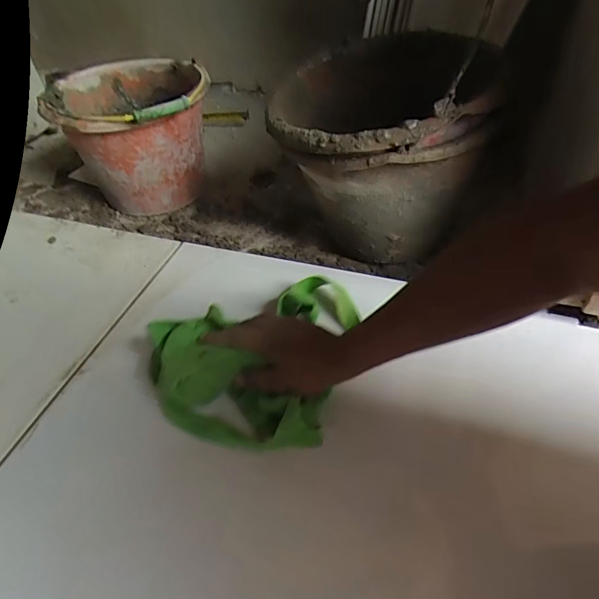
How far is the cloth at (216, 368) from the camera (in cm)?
50.5
